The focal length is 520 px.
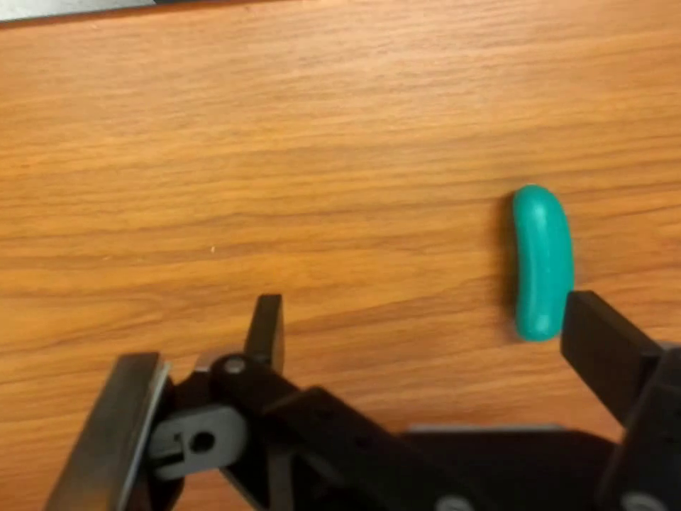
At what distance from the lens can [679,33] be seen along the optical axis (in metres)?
0.236

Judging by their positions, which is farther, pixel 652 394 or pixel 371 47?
pixel 371 47

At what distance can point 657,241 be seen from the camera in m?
0.250

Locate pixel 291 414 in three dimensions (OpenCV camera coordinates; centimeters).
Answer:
(-0.9, 2.8, 9.1)

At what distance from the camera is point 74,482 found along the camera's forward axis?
0.271ft

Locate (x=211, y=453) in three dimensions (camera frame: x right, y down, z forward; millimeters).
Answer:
(-28, 44, 114)

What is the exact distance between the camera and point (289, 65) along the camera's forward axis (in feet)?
0.742

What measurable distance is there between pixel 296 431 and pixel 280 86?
0.175 m

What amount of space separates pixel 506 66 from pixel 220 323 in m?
0.174

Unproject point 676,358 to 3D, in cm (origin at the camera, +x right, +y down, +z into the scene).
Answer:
(7.6, 2.3, 11.8)

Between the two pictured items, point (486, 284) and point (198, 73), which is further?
point (486, 284)

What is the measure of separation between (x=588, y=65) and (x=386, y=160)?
10.0 centimetres

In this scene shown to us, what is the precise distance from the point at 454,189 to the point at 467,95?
0.138 ft

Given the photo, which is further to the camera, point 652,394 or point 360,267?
point 360,267

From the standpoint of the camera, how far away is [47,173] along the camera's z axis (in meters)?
0.225

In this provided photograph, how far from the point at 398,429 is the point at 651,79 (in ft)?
0.660

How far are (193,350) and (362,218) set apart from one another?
0.100 metres

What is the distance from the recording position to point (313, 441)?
8.5 centimetres

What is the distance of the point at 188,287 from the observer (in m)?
0.237

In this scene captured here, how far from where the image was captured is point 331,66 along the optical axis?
227 millimetres

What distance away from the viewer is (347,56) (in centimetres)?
22.7
